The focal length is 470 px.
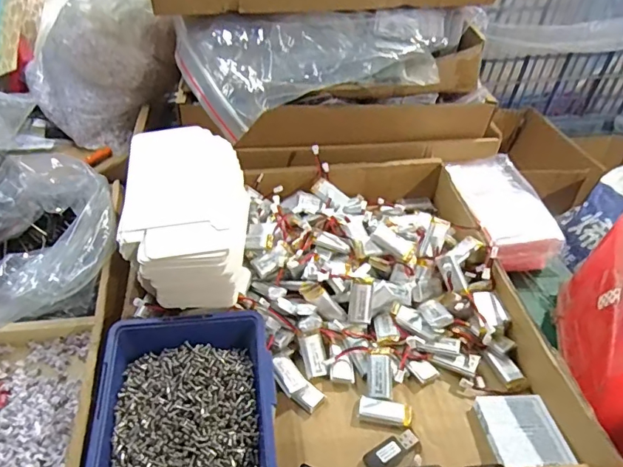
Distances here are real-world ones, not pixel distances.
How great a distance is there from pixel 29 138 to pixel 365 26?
1.567 ft

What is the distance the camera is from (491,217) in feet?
1.678

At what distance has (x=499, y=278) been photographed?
446 mm

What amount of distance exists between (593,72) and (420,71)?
3.729 feet

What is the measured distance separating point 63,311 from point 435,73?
0.459 metres

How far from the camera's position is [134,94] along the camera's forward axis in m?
0.659

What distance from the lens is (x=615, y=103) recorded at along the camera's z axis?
4.948 ft

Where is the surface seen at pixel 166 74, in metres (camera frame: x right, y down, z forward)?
(-0.200, -0.214, 0.654)

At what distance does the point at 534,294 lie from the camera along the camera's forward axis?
50.0 centimetres

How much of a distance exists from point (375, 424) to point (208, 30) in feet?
1.431

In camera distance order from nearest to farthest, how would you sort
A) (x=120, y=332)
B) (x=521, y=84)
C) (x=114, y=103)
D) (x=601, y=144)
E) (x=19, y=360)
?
(x=120, y=332) → (x=19, y=360) → (x=114, y=103) → (x=521, y=84) → (x=601, y=144)

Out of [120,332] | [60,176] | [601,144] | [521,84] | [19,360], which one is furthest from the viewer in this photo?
[601,144]

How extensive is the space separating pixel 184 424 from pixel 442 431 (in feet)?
0.666

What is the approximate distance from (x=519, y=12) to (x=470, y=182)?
926 mm

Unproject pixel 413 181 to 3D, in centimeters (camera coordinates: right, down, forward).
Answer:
(12.0, -5.9, 58.6)

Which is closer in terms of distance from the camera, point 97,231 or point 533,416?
point 533,416

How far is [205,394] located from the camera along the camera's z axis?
0.343 m

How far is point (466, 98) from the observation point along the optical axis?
0.608 metres

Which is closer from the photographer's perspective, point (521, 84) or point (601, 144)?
point (521, 84)

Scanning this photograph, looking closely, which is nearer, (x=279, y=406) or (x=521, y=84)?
(x=279, y=406)

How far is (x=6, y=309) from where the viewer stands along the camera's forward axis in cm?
38.1

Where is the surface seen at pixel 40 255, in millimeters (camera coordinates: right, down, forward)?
(-242, 20, 402)

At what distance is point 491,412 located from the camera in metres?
0.373
